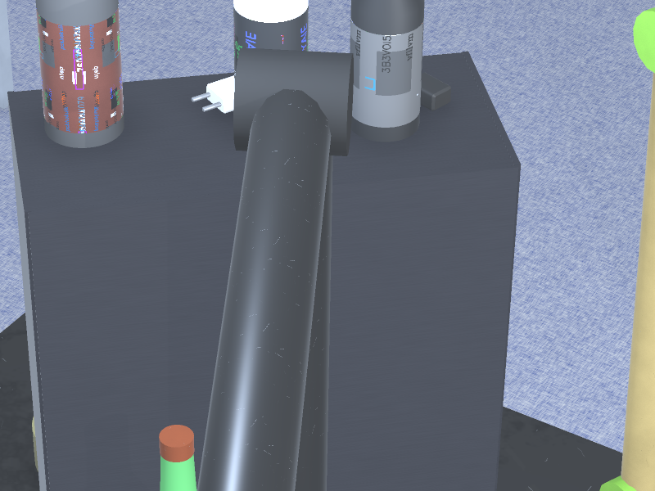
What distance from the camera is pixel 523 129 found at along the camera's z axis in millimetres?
4512

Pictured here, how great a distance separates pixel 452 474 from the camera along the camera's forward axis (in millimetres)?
2150

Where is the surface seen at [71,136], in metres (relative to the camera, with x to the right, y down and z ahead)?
(-0.221, -0.094, 1.966)

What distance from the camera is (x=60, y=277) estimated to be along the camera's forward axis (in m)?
1.933

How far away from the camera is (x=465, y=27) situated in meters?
4.835

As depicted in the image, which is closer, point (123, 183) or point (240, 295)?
point (240, 295)

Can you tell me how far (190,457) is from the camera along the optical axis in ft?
6.428

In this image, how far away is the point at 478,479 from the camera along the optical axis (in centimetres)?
216.0

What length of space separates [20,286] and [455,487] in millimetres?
2030

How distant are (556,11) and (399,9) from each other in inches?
119.19

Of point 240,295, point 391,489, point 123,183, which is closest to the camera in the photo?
point 240,295

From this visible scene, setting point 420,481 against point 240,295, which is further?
point 420,481

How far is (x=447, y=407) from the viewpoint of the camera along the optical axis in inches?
82.66

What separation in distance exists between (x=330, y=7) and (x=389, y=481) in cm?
285.3

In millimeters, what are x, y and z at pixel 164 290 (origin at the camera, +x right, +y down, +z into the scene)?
(-141, 38, 1961)

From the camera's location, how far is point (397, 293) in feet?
6.597

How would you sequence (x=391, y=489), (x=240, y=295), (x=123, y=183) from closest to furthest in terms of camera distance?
(x=240, y=295), (x=123, y=183), (x=391, y=489)

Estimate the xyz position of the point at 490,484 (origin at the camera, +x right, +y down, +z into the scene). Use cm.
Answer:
(15.5, 22.8, 216.7)

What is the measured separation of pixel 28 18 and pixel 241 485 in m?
3.535

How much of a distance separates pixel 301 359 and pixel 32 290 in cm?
47.5

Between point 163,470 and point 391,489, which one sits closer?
point 163,470

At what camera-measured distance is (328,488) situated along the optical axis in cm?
213.1

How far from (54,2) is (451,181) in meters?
0.369
